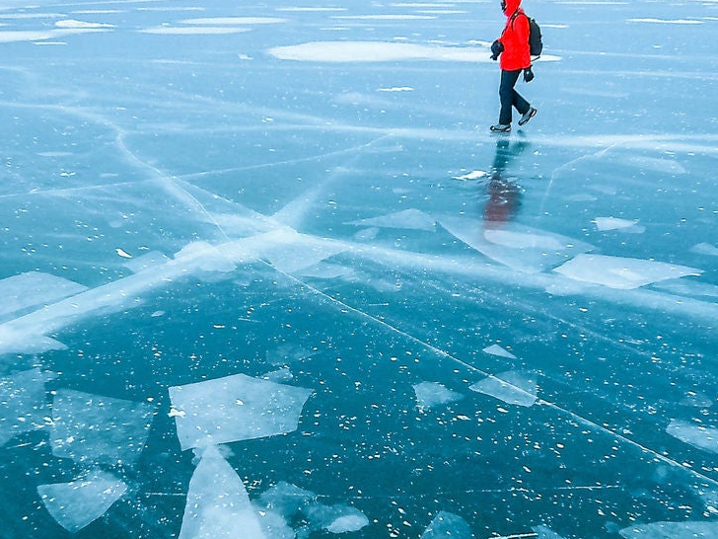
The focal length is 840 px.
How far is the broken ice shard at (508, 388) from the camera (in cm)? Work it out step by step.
Opposite edges: (475, 382), (535, 404)
True size ≈ 23.0 cm
Size in pixels = √((535 − 475)² + (404 − 382)²) = 64 px
Distance = focal length × true size ÷ size in pixels = 840 × 23.0 ÷ 64 = 301.9 cm
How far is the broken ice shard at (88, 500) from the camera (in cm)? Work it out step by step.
Opposite edges: (46, 509), (128, 487)
True size ≈ 24.4 cm
Size in pixels = √((128 − 46)² + (509 − 487)²) = 85 px
Distance = focal length × true size ÷ size in pixels = 840 × 24.4 ÷ 85 = 241.1 cm
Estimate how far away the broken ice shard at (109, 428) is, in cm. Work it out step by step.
Opposite edges: (50, 415), (154, 415)
True size ≈ 34.1 cm
Size in pixels = 154 − 50 = 104 px
Distance = focal length × true size ÷ size in pixels = 840 × 34.1 ÷ 104 = 275.4 cm
